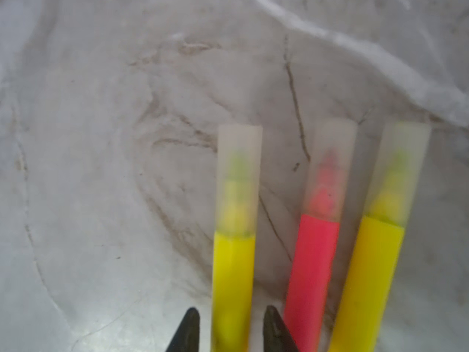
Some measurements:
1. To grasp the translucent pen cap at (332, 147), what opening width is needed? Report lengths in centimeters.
Something like 1.6 centimeters.
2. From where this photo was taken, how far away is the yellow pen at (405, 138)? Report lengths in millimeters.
103 millimeters, roughly.
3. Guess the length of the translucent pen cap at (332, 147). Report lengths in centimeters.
Approximately 4.0 centimeters.
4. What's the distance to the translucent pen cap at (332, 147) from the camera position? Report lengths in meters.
It's 0.105 meters away.
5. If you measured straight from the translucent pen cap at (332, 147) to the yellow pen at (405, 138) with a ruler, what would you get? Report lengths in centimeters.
I get 2.9 centimeters.
